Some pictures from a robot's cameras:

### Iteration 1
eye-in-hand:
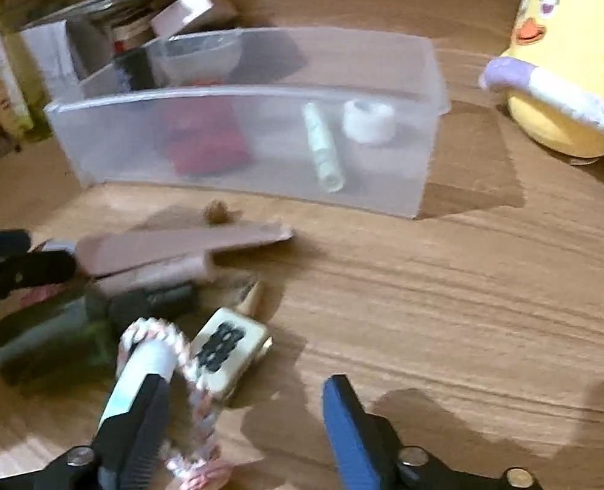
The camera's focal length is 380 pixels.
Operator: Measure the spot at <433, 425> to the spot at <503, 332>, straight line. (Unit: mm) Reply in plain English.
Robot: Straight-line distance, the spot at <433, 425> to the spot at <503, 332>: 61 mm.
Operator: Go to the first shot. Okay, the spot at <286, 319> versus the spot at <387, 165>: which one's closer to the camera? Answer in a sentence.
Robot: Of the spot at <387, 165> and the spot at <286, 319>, the one nearer the lens is the spot at <286, 319>.

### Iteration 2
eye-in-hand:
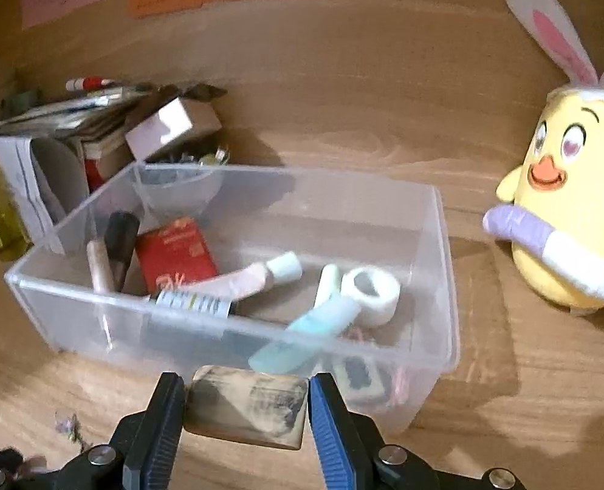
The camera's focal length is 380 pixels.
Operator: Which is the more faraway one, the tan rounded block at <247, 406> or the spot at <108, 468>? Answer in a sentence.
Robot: Of the tan rounded block at <247, 406> and the spot at <108, 468>, the more remote from the camera is the tan rounded block at <247, 406>.

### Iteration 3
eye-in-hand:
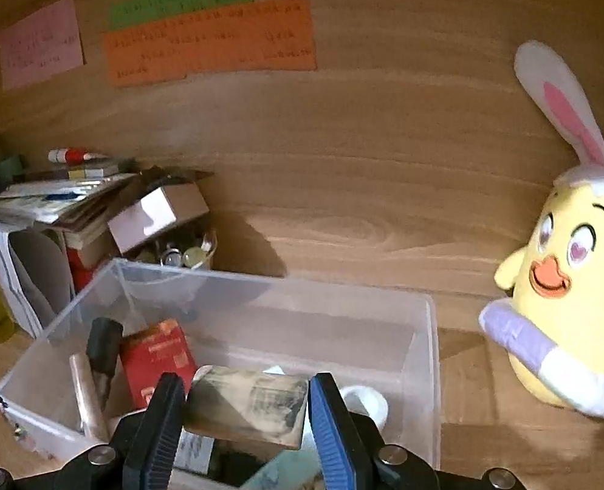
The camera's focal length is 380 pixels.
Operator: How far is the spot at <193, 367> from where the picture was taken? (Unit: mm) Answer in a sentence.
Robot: The distance between the camera and the spot at <193, 367> comes out to 261 mm.
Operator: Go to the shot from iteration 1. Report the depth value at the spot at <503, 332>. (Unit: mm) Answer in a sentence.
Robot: The spot at <503, 332> is at a depth of 159 mm.
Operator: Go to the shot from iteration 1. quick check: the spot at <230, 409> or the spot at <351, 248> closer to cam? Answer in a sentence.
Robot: When the spot at <230, 409> and the spot at <351, 248> are compared by distance to the camera, the closer is the spot at <230, 409>.
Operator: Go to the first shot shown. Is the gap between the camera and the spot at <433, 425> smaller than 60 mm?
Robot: No.
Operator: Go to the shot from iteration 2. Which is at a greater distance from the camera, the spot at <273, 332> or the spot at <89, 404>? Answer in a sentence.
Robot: Between the spot at <273, 332> and the spot at <89, 404>, the greater distance from the camera belongs to the spot at <89, 404>.
